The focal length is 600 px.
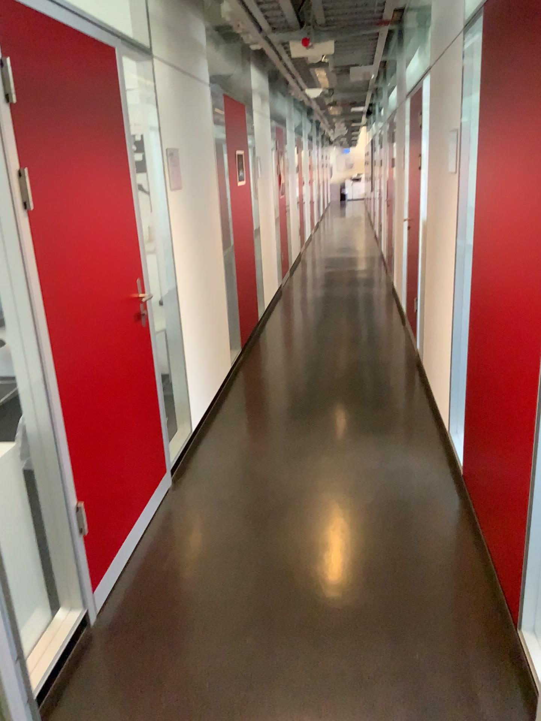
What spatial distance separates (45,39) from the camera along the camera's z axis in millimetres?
1944

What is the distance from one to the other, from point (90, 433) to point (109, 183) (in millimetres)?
1026

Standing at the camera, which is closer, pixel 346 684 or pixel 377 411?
pixel 346 684

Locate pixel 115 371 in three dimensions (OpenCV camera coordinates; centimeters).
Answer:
(-65, 8, 252)

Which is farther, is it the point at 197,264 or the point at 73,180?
the point at 197,264

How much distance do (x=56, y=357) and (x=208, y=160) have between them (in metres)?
2.66

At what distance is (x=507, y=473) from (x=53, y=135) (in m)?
1.96

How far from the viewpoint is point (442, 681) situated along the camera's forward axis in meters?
1.89

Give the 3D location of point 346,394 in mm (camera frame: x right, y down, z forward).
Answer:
(563, 304, 4363)

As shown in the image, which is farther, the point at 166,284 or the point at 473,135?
the point at 166,284

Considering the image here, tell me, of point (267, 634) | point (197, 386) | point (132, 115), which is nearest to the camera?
point (267, 634)

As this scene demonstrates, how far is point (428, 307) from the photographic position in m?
3.68

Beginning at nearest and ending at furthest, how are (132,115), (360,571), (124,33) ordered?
(360,571) → (124,33) → (132,115)

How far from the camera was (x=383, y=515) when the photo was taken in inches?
110

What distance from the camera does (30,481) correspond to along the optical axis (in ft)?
6.74

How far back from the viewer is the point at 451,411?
325 centimetres

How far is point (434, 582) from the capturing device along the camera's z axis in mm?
2332

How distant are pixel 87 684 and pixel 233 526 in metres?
0.97

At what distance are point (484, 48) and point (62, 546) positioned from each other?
220cm

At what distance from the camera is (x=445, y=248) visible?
3.21 meters

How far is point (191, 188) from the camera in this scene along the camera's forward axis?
384 centimetres

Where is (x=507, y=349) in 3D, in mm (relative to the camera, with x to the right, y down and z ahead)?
(866, -12, 2182)

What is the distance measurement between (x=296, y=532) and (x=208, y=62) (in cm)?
328
